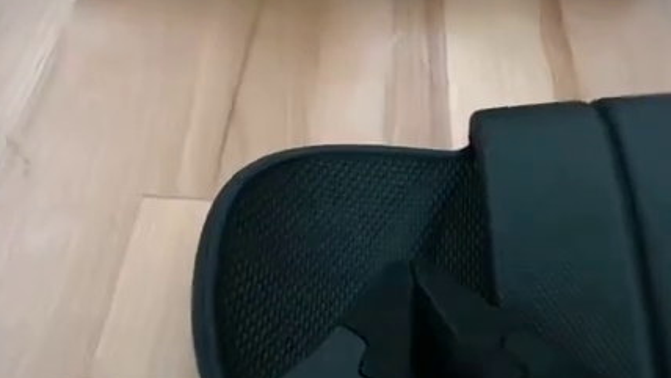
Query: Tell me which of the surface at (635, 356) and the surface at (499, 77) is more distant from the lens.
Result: The surface at (499, 77).
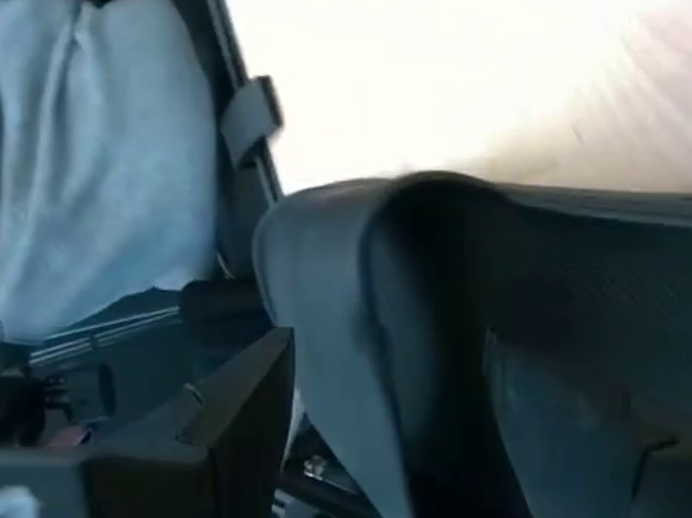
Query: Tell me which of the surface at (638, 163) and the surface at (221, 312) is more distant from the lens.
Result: The surface at (221, 312).
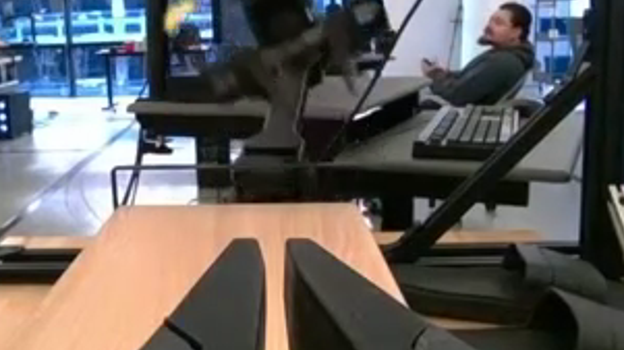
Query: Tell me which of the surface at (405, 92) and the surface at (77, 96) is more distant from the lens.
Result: The surface at (77, 96).
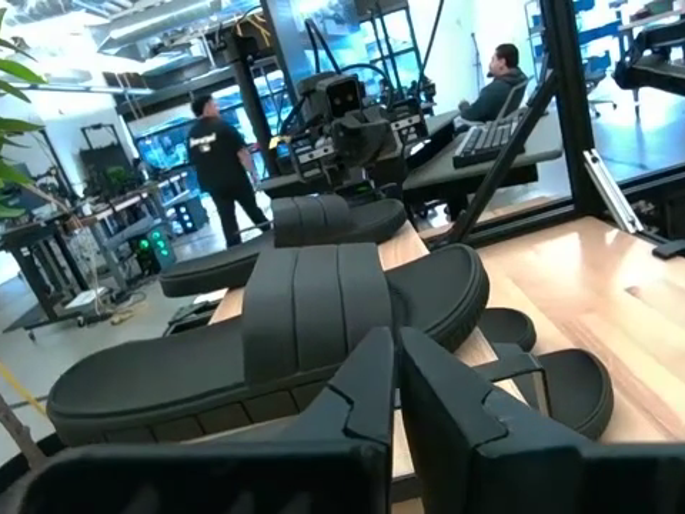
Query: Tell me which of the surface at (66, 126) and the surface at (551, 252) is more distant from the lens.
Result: The surface at (66, 126).
